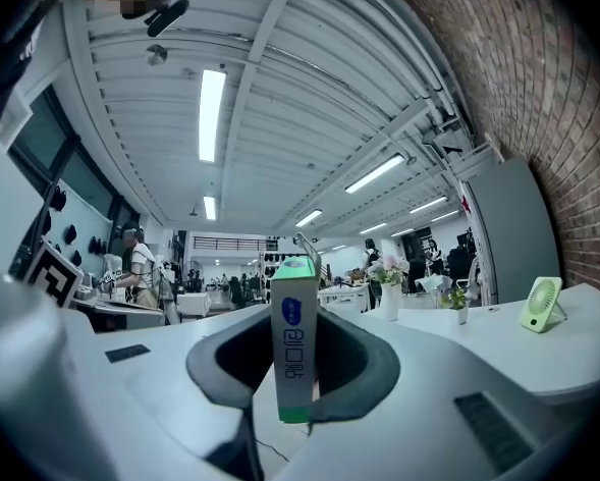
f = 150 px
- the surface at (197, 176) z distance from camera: 2.50 m
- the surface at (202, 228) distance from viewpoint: 4.53 m
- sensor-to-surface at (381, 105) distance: 1.46 m
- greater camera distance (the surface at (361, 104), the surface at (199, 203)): The surface at (199, 203)
